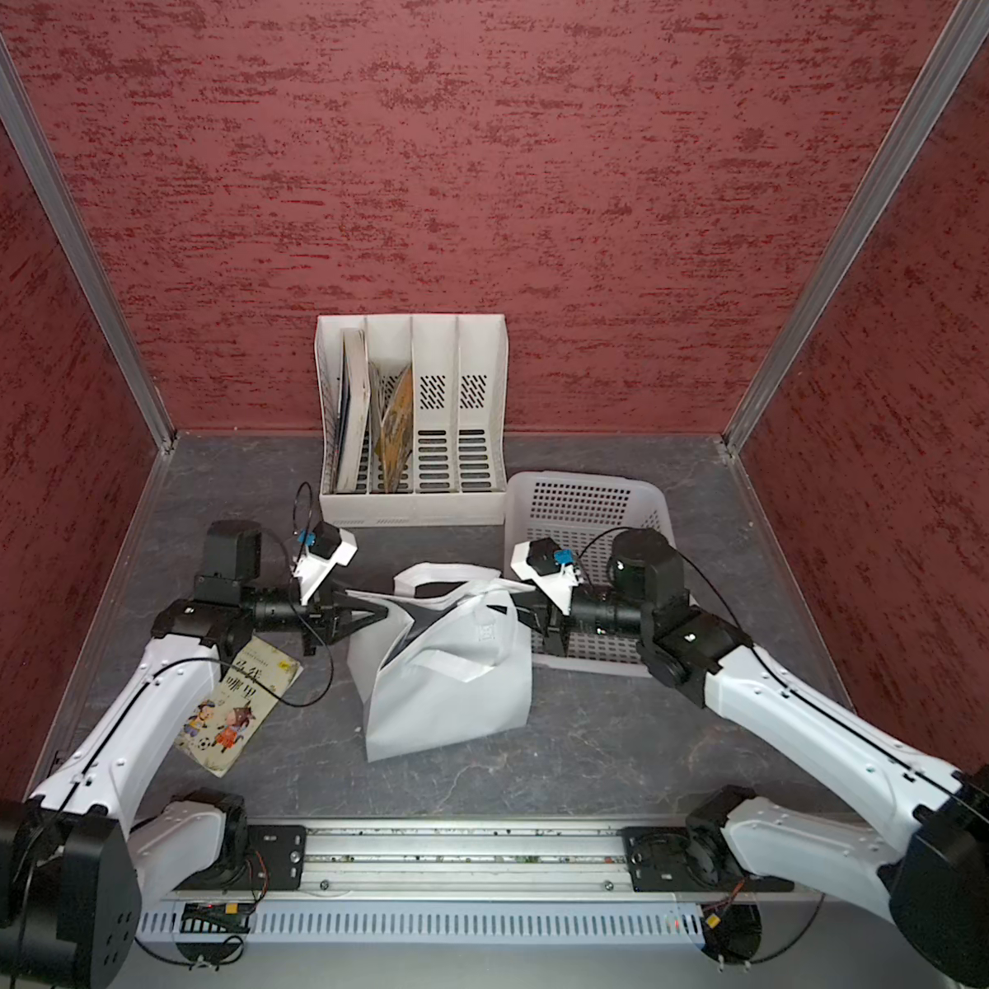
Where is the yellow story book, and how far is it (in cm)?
(392, 396), 97.0 cm
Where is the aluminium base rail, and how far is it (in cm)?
(400, 864), 76.6 cm
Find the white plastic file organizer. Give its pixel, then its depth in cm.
(411, 408), 103.8 cm
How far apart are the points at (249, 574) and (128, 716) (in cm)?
20.6
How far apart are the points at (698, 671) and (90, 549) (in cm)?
93.8
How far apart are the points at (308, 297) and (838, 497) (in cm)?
93.9
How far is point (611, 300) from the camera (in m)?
1.03
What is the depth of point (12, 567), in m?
0.81
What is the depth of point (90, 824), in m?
0.41
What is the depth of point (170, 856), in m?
0.54
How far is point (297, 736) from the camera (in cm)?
85.5
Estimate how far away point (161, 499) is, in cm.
114.7
